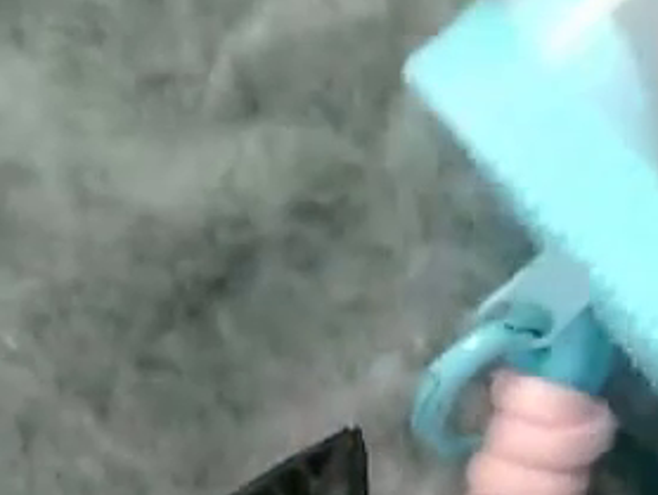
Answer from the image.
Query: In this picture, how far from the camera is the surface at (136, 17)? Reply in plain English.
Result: That's 13.7 cm.
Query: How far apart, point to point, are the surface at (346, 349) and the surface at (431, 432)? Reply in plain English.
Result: They're about 1.5 cm apart.
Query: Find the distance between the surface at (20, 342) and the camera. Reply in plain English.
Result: Close to 14.5 cm.
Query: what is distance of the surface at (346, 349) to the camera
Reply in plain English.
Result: That's 13.8 cm.
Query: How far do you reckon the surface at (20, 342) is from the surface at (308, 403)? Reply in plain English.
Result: They're about 3.9 cm apart.
